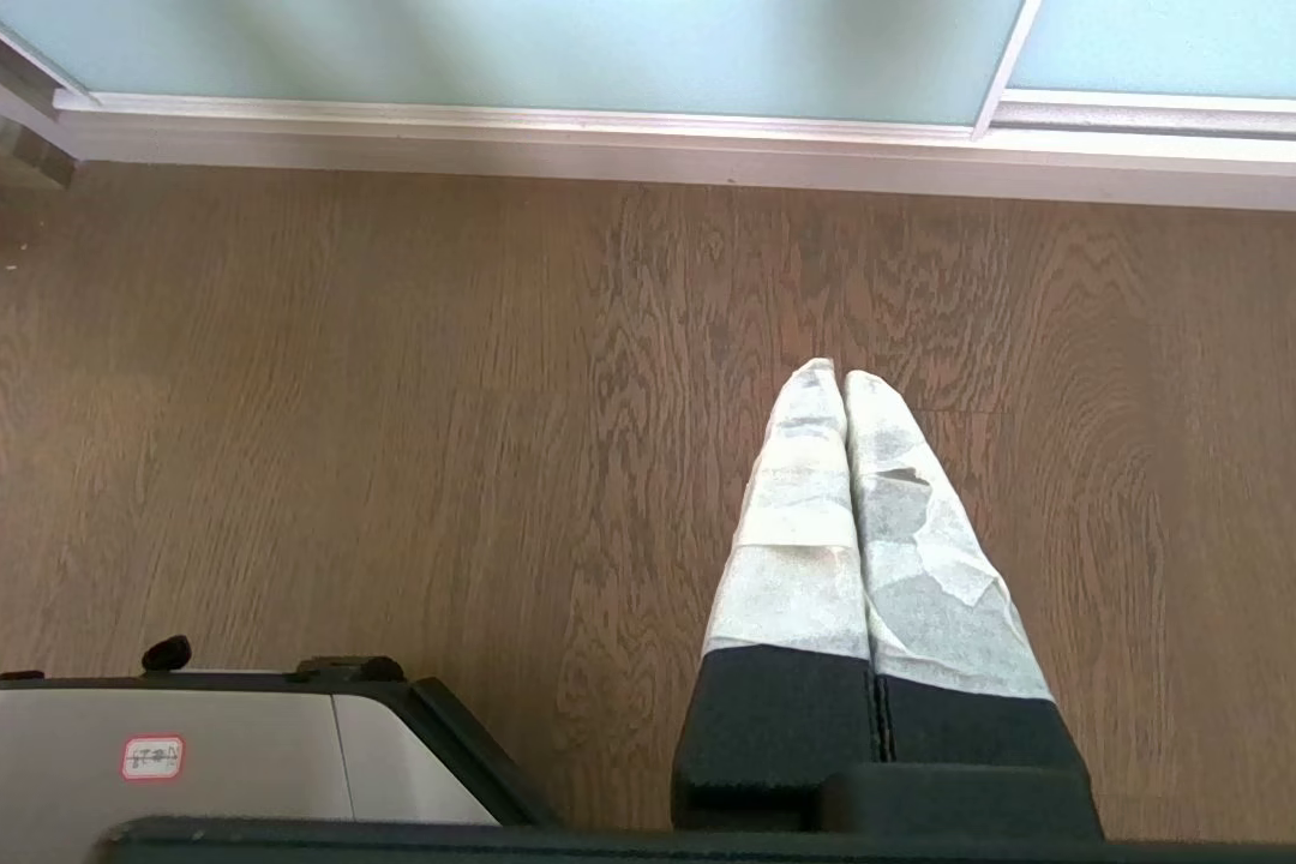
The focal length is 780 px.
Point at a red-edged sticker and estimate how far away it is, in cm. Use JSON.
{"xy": [151, 751], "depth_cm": 41.1}
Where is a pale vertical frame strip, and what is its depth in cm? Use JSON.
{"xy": [999, 76], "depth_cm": 61.4}
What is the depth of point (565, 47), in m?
0.62
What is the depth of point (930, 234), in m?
0.76
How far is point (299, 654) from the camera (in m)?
0.67
